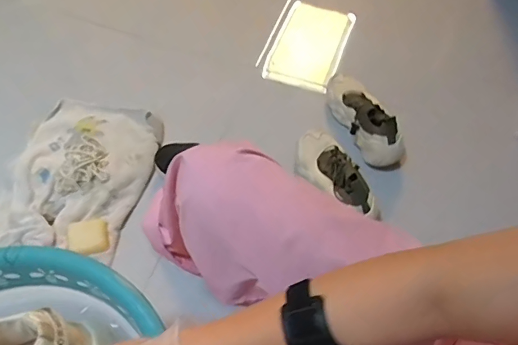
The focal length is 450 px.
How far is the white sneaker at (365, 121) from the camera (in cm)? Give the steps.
Edge pixels: (336, 75), (398, 164)
Actual size across the line of sight ≈ 25.0 cm
Apparent size = sqrt((398 - 336)^2 + (164 - 75)^2) = 108 px
Distance from the camera = focal length * actual size / apparent size = 450 * 25.0 / 108 = 104.2 cm
